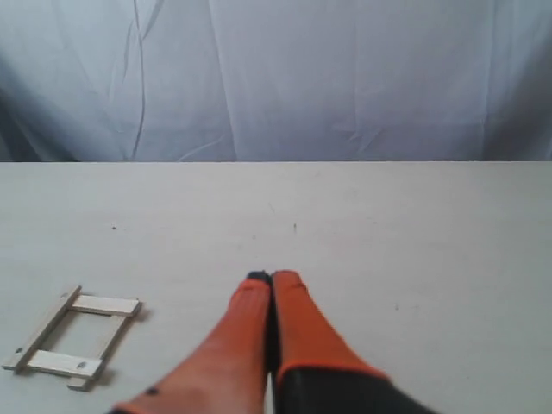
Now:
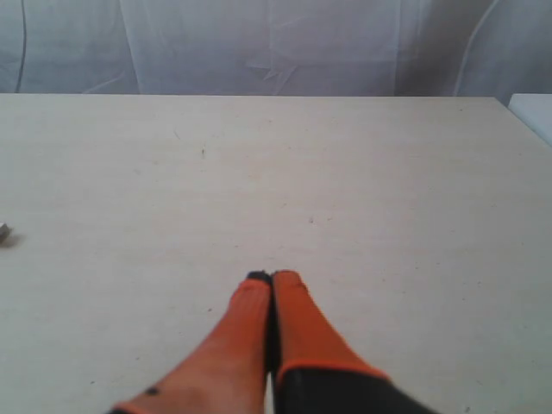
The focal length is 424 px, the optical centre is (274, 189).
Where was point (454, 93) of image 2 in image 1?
[547, 156]
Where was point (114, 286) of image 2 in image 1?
hidden
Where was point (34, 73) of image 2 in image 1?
[149, 138]
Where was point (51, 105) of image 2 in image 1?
[166, 175]
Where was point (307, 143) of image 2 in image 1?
[392, 219]
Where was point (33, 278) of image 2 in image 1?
[162, 351]
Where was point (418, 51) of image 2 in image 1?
[507, 114]
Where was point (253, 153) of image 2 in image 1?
[340, 228]
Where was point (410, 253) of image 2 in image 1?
[495, 351]
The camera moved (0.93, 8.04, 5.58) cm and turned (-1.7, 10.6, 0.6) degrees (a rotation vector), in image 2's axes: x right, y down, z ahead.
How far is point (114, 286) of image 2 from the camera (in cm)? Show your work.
Same point in image 1: hidden, so can't triangulate
Depth by eye ≈ 34.8 cm
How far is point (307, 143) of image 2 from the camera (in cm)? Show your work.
Same point in image 1: (392, 219)
Lens distortion: small
Corrected for the turn = (392, 219) rotated by (1.7, -10.6, -0.6) degrees = (311, 205)
Disparity in y = 205 - 143 = 62 px
Pixels from centre = 205 - 189 = 16 px
Depth = (focal length · move down - pixels from centre · move ahead) / disparity = (424 · 8.04 - 16 · 5.58) / 62 = (3408.96 - 89.28) / 62 = 3319.68 / 62 = 53.5 cm
